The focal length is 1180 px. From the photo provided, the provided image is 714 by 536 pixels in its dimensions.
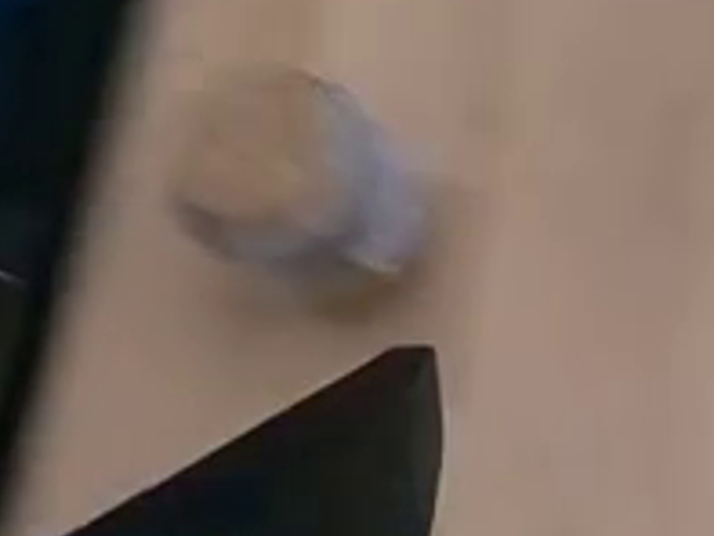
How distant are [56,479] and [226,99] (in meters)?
0.10

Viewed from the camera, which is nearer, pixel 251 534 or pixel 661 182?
pixel 251 534

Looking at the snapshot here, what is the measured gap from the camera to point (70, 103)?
1.002 feet

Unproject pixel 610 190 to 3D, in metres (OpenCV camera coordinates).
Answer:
(0.057, -0.017, 0.260)

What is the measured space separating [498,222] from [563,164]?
0.02 metres

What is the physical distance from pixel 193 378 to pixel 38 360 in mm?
36

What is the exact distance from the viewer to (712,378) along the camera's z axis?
241 mm

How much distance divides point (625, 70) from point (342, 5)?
0.07m

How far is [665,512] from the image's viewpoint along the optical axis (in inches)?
9.30

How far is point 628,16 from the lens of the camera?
0.27 metres

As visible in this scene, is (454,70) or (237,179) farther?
(454,70)

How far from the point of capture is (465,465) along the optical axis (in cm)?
25.2

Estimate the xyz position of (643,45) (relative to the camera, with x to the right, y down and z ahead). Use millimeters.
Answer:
(67, -52, 268)

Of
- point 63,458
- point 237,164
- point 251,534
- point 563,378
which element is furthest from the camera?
point 63,458

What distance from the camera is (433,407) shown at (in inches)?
4.00

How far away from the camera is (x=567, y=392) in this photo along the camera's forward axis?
250 millimetres

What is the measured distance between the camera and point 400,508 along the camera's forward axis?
0.09 metres

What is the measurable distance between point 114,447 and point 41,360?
2.7 cm

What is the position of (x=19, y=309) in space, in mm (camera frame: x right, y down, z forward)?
(-71, 9, 285)

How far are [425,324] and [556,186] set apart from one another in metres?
0.04

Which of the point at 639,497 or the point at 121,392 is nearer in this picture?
the point at 639,497

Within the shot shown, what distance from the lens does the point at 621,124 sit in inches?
10.39

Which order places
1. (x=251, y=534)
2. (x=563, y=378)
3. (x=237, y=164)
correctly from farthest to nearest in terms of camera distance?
(x=563, y=378) → (x=237, y=164) → (x=251, y=534)
